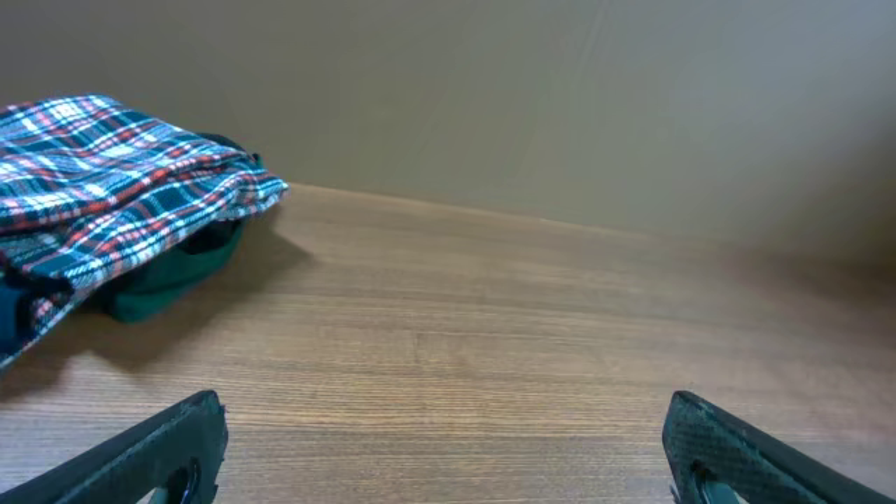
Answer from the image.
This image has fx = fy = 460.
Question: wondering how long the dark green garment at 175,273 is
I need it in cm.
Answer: 11.8

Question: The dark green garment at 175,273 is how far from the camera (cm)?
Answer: 34.4

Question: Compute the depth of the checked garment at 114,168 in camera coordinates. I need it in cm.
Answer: 37.7

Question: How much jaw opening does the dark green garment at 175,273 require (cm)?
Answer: 3.6

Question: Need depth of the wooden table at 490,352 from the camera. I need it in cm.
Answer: 38.6

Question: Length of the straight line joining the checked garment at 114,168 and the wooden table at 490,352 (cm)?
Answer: 35.2

